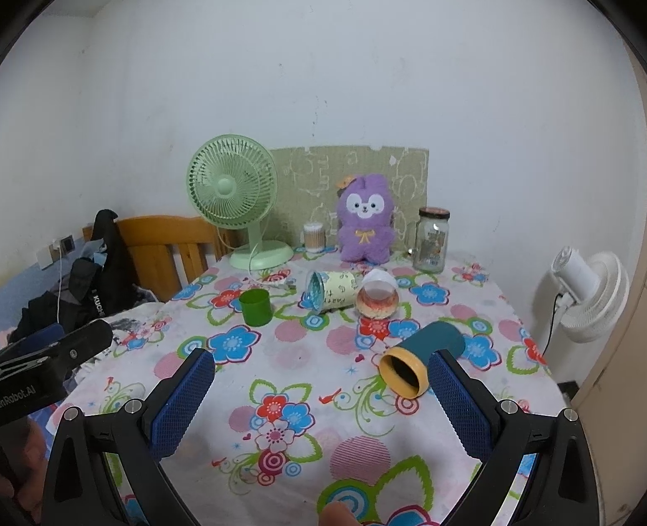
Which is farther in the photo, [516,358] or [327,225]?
[327,225]

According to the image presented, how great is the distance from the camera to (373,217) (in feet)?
1.945

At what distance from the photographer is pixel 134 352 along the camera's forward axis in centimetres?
32.7

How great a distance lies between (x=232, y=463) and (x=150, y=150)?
973 mm

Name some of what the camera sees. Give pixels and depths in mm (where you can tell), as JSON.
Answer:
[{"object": "white-and-orange cup", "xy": [376, 296], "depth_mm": 417}, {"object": "white fan", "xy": [590, 293]}]

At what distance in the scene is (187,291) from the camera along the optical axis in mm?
528

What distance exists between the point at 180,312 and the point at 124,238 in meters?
0.718

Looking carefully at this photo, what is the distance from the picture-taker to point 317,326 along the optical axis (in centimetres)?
40.1

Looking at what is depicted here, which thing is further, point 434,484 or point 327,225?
point 327,225

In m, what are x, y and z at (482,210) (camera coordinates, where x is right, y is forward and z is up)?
(0.445, 0.612, 0.153)

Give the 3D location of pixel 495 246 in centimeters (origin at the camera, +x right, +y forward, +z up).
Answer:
(51.0, 63.7, 5.6)

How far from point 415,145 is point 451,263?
32.0cm

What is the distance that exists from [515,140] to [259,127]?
0.731m

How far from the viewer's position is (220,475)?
17.1 cm

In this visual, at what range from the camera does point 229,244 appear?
0.749m

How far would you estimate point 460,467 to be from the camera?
0.536 ft

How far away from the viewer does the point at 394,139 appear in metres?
0.597
